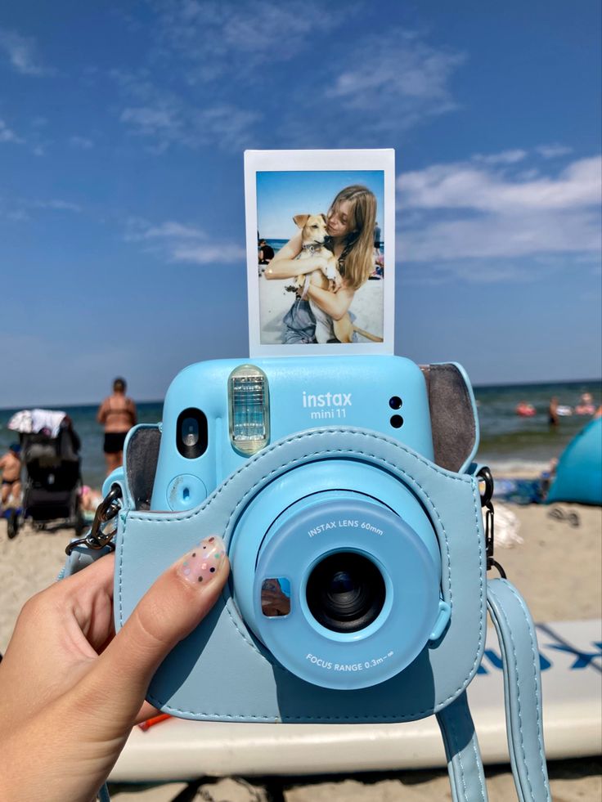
**Of the blue leather camera case and the photo of woman and dog, which is a longer way from the camera? Use a full sentence.**
Between the blue leather camera case and the photo of woman and dog, the one lying at greater depth is the photo of woman and dog.

**Depth reading at the camera lens? Use a full sentence.**
The z-distance from the camera to the camera lens is 10.3 in.

**What's the 3D distance the camera lens at (345, 592) to the photo of woman and dog at (320, 257)? Use a full sentence.**
The distance from the camera lens at (345, 592) to the photo of woman and dog at (320, 257) is 5.3 in.

**is the camera less than 29 in away from the strap clip at (489, 519)
True or false?**
true

**what is distance of point (424, 472) to the camera
Use a full sentence.**
From the viewpoint of this photo, point (424, 472) is 10.6 in away.

**Tell me the distance from the camera to point (334, 460). Use a full sentence.**
As far as I can tell, point (334, 460) is 10.5 in from the camera.

